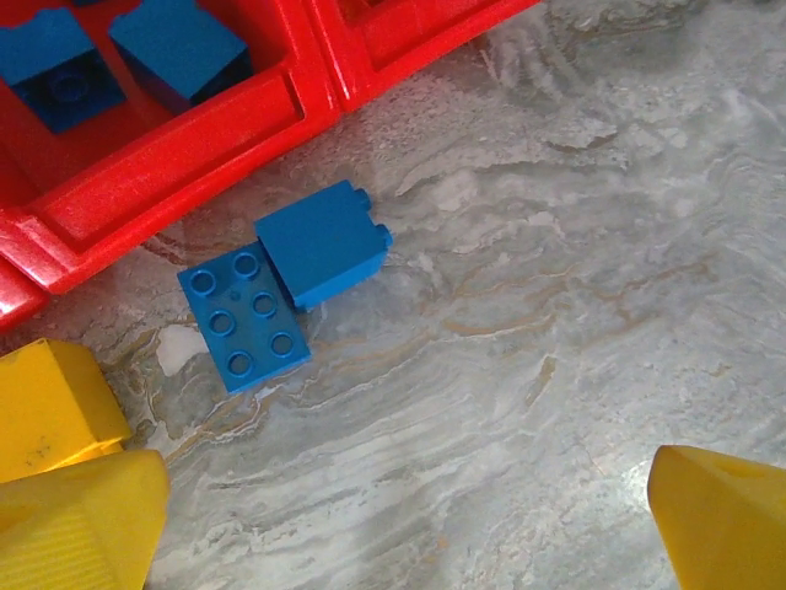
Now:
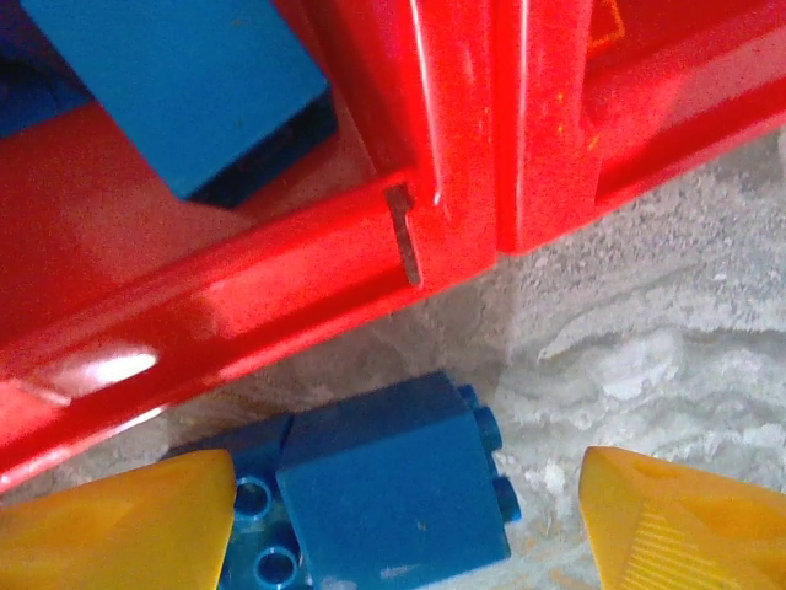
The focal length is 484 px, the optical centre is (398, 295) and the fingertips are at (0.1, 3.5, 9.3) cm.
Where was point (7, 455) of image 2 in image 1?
[118, 222]
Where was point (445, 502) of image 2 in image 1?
[349, 228]
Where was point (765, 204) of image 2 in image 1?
[494, 100]
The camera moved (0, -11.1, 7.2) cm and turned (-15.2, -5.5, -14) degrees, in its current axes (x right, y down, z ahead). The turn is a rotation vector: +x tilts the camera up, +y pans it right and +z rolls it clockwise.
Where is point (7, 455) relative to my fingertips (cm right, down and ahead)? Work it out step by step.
Same point in image 1: (118, 222)
Lens distortion: small
Without the rotation = (118, 222) rotated by (15.2, 5.5, 14) degrees = (196, 24)
Disparity in y = 24 - 455 = -431 px
Pixels from centre = 24 - 295 = -271 px
Depth = (focal length * move down - pixels from centre * move ahead) / disparity = (484 * (-11.1) - (-271) * 7.2) / (-431) = (-5372.4 - (-1951.2)) / (-431) = -3421.2 / (-431) = 7.9 cm
Right of the camera = (x - centre x) * depth / focal length = (7 - 398) * 7.9 / 484 = -6.4 cm
Down from the camera = (y - centre y) * depth / focal length = (455 - 295) * 7.9 / 484 = 2.6 cm
Offset = (right, down, depth) - fingertips = (-6.4, 2.6, 7.9) - (0.1, 3.5, 9.3) = (-6.5, -0.9, -1.4) cm
Between the fingers? no
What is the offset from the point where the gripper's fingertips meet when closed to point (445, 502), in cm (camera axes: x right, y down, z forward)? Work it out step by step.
Same point in image 1: (349, 228)
Lens distortion: small
Without the rotation = (349, 228) rotated by (15.2, 5.5, 14) degrees = (429, 85)
Disparity in y = 85 - 502 = -417 px
Pixels from centre = 85 - 295 = -210 px
Depth = (focal length * move down - pixels from centre * move ahead) / disparity = (484 * (-11.1) - (-210) * 7.2) / (-417) = (-5372.4 - (-1512)) / (-417) = -3860.4 / (-417) = 9.3 cm
Right of the camera = (x - centre x) * depth / focal length = (445 - 398) * 9.3 / 484 = 0.9 cm
Down from the camera = (y - centre y) * depth / focal length = (502 - 295) * 9.3 / 484 = 4.0 cm
Offset = (right, down, depth) - fingertips = (0.9, 4.0, 9.3) - (0.1, 3.5, 9.3) = (0.8, 0.5, 0.0) cm
Between the fingers? yes
